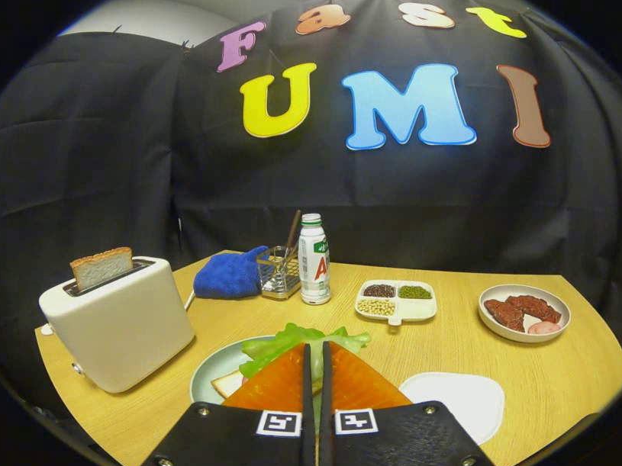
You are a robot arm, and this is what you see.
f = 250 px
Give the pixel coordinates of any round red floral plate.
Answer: I can't spot any round red floral plate.
Compare the depth of the white tray at pixel [465, 401] and the spot at pixel [349, 215]. Which is farther?
Answer: The spot at pixel [349, 215], it's more distant.
Any plate in view?
Answer: yes
Is the spot at pixel [145, 305] less than 500mm away from where the picture was taken?
Answer: yes
